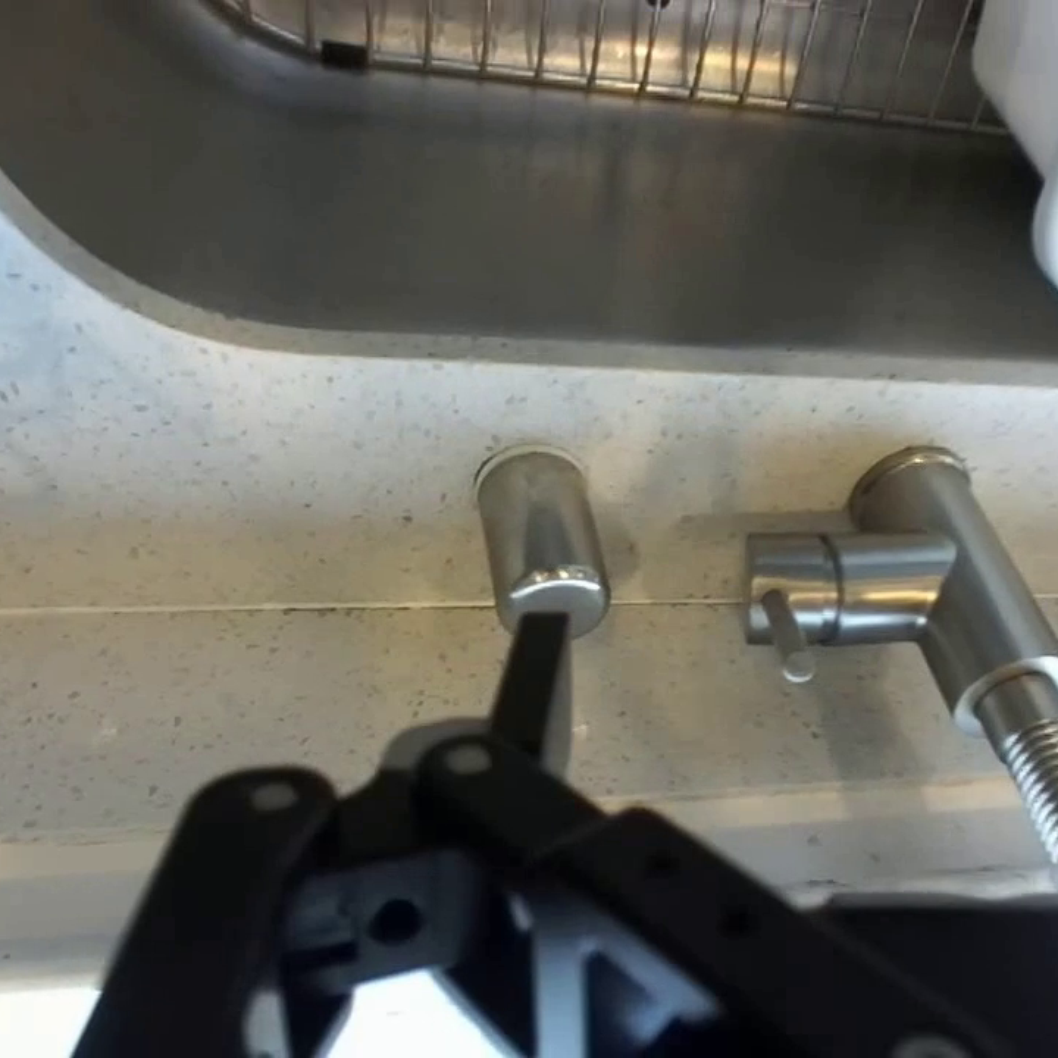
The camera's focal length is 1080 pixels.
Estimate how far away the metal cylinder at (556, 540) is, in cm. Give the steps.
True span ≈ 4.2 cm
Edges: (487, 553), (598, 533)
Span in the image = sqrt((598 - 487)^2 + (553 - 533)^2) = 113 px
Depth = focal length * true span / span in the image = 1080 * 4.2 / 113 = 40.1 cm
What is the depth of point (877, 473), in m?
0.462
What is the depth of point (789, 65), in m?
0.571
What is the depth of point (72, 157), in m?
0.370
